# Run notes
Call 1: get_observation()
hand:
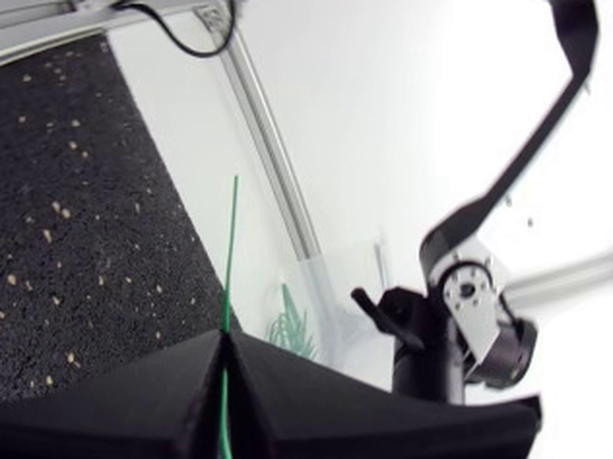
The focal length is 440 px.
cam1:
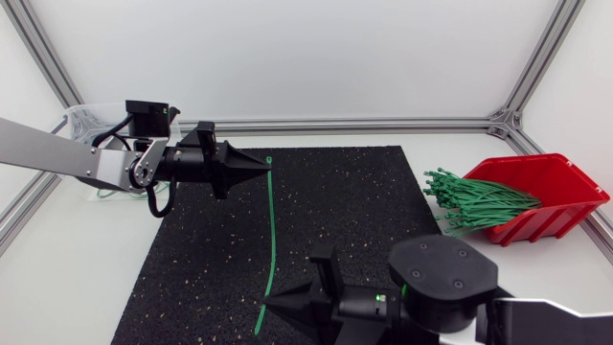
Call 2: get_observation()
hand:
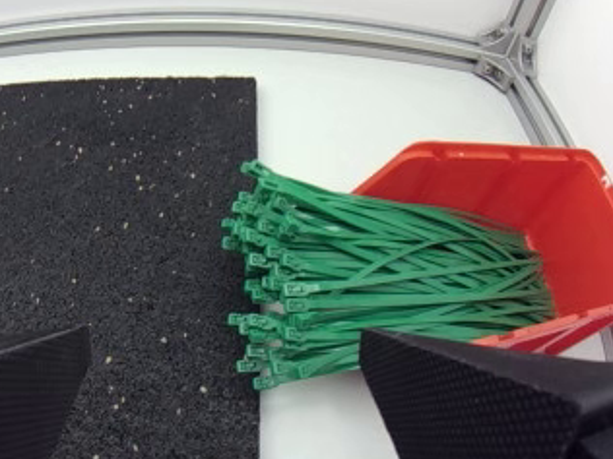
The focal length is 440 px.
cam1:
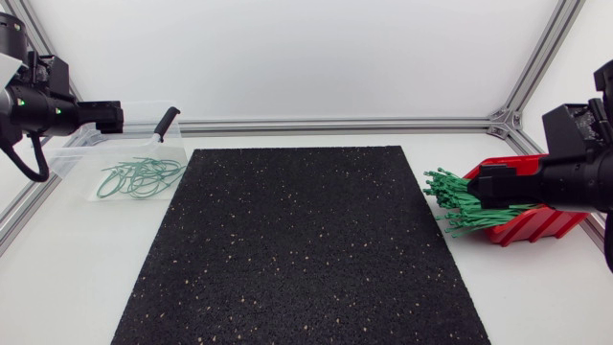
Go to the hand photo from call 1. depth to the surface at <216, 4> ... 58.4 cm.
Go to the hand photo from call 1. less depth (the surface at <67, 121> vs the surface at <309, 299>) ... The surface at <67, 121>.
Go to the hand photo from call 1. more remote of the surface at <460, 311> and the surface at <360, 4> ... The surface at <360, 4>.
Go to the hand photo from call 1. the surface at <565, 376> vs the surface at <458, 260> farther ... The surface at <565, 376>.
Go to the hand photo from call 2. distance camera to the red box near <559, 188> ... 35.5 cm.
